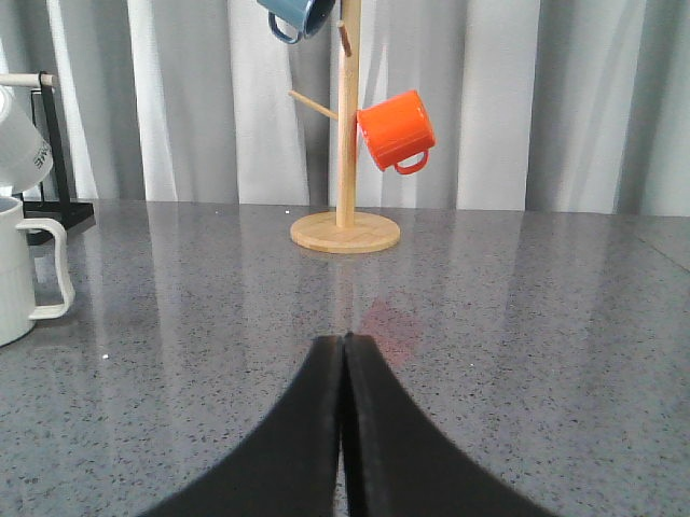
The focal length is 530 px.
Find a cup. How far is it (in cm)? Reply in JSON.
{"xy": [396, 128], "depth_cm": 55.6}
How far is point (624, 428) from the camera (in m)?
0.309
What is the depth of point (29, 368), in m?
0.359
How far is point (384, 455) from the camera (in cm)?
7.0
